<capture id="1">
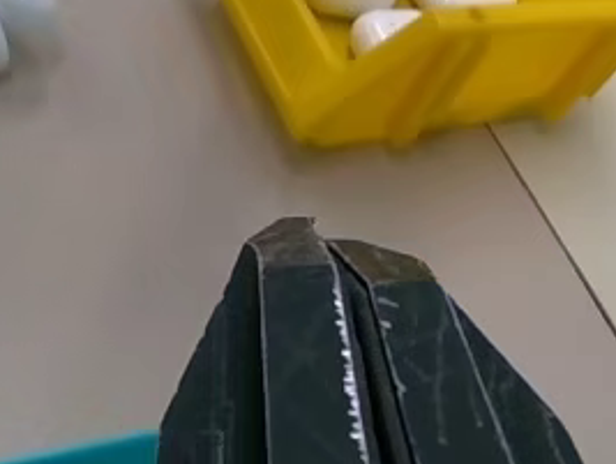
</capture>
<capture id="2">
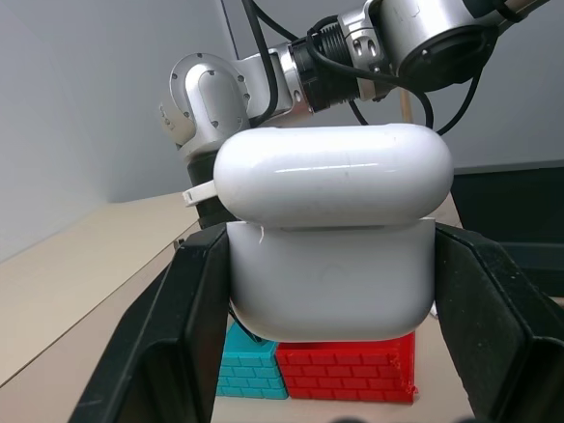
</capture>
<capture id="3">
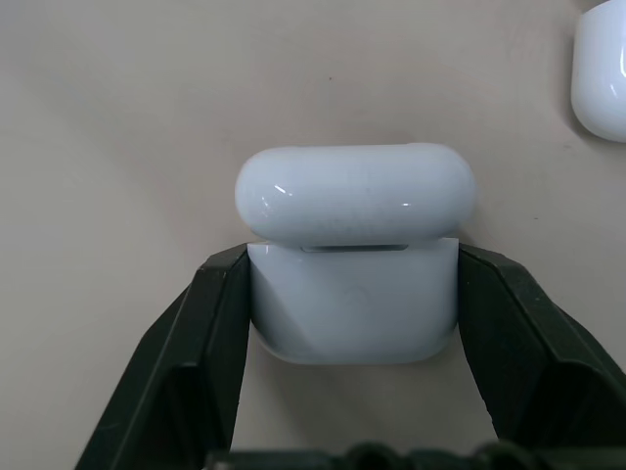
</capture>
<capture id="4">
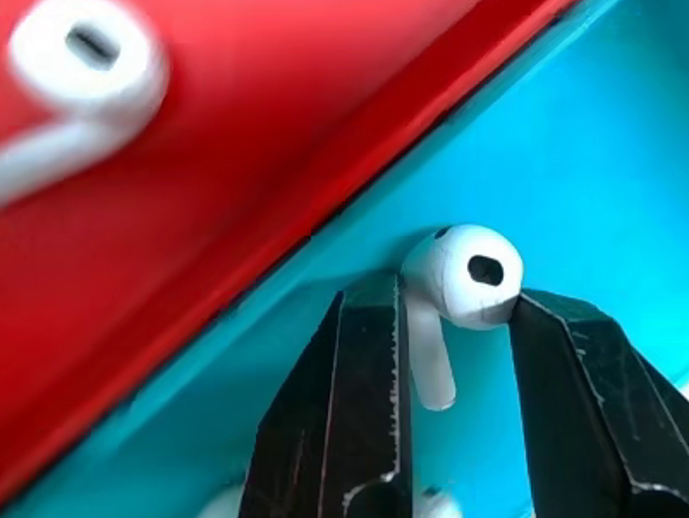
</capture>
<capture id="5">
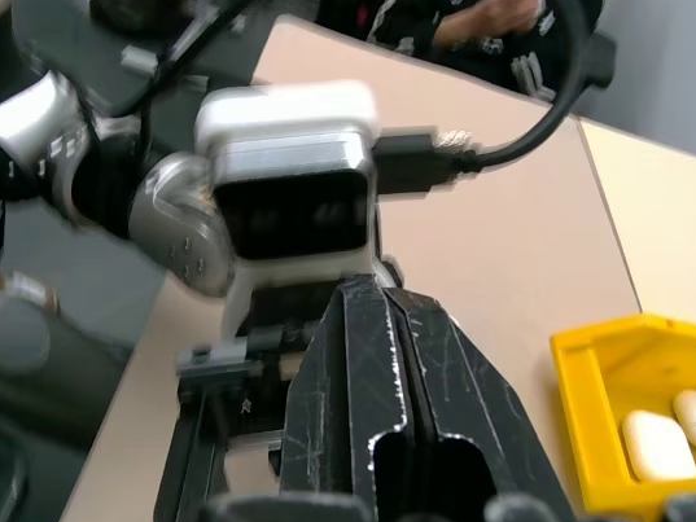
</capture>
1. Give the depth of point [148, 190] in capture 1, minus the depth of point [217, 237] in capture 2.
8.9in
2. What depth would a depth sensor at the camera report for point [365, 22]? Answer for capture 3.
4.1in
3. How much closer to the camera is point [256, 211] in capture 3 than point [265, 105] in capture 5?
2.2in
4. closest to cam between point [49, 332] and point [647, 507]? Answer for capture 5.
point [647, 507]
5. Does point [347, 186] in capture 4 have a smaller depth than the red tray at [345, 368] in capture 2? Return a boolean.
true
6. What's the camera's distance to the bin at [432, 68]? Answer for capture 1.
12.8in
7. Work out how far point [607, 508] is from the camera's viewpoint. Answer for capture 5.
11.0in
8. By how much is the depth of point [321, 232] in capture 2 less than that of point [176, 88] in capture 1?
10.2in
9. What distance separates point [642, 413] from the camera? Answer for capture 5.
13.3in
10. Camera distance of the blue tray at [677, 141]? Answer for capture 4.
4.4in
